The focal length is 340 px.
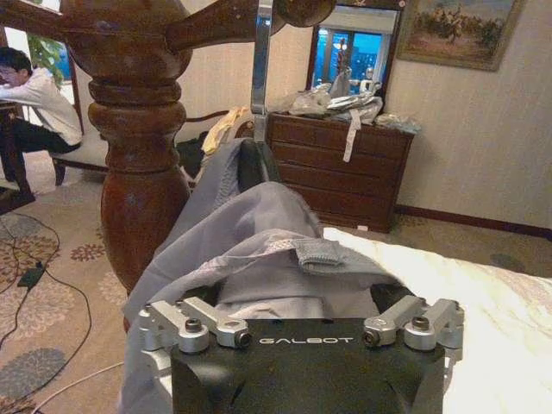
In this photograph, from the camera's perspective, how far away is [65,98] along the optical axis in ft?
9.046

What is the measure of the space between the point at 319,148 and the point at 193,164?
1.072 meters

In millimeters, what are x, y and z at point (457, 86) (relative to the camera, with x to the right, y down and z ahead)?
(1558, -1077, 2922)

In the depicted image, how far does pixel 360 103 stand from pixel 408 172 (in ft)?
3.084

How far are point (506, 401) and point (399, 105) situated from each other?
2693 millimetres

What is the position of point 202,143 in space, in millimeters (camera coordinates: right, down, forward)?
(-694, -622, 3135)

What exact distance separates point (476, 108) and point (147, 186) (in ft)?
11.096

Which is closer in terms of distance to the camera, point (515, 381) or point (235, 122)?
point (515, 381)

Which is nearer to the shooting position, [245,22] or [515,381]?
[245,22]

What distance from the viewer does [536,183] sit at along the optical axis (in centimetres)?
311.7

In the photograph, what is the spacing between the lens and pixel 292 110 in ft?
9.304

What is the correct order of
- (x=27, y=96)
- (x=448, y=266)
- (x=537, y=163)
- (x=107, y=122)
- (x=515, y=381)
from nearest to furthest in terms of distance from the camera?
(x=107, y=122) < (x=515, y=381) < (x=448, y=266) < (x=27, y=96) < (x=537, y=163)

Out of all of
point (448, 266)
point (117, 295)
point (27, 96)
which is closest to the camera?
point (448, 266)

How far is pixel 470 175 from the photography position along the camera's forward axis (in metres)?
3.198

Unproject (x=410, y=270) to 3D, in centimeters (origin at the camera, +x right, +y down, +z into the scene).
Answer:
(53.1, 23.8, 135.7)

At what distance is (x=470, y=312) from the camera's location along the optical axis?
110.5 centimetres

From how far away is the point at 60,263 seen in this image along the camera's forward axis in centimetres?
215.9

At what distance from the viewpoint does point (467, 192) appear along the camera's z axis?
3.267 metres

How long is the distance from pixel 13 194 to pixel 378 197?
3.102 meters

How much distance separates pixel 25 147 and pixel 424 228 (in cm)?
360.5

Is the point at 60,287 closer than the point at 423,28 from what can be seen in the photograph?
Yes

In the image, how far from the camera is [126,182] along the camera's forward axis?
0.271 m

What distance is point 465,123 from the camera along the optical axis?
302.9 cm
